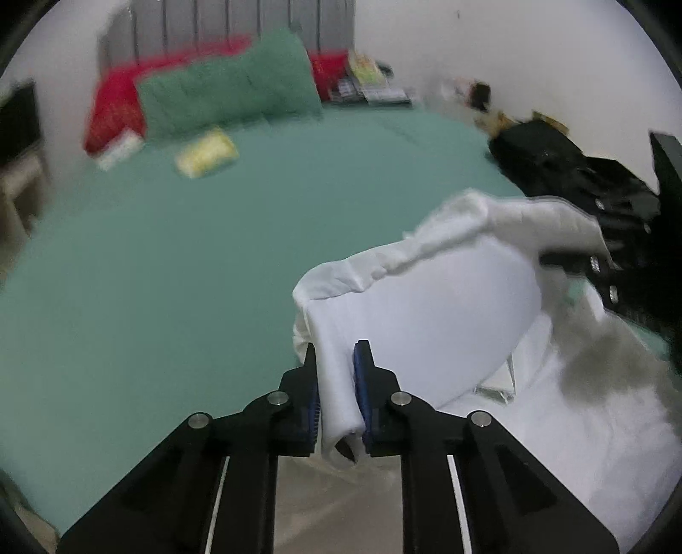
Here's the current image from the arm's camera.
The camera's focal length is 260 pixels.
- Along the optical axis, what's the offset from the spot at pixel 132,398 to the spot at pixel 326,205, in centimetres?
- 17.8 cm
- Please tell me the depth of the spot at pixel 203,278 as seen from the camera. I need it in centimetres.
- 22.4 cm
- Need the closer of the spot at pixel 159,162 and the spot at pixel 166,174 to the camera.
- the spot at pixel 166,174
